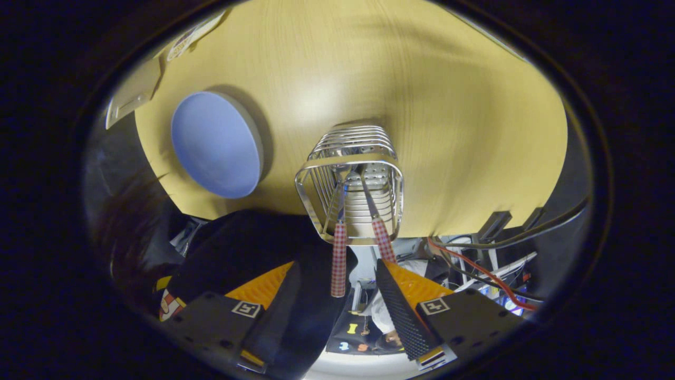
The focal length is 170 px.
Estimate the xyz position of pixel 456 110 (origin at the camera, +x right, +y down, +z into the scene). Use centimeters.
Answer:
(13.6, -11.7, 14.4)

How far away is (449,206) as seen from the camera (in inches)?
9.89

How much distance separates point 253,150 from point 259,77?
0.119 m

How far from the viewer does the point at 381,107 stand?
0.164m

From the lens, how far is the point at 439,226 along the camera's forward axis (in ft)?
0.948

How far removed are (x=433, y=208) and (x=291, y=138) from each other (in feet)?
0.819

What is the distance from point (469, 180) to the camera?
8.22 inches

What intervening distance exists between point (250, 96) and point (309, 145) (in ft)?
0.379

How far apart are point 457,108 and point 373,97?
0.103 metres

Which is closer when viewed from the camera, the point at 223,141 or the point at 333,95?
the point at 333,95

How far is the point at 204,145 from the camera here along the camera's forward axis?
21.5cm

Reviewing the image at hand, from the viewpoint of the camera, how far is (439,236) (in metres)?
0.311

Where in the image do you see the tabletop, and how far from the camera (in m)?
(448, 105), 0.144 m

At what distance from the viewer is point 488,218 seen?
25.4cm

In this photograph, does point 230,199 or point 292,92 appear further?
point 230,199

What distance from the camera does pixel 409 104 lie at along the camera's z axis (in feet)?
0.510

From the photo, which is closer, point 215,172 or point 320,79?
point 320,79

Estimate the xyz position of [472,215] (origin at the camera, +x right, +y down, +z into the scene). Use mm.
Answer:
(248, 40, 257)
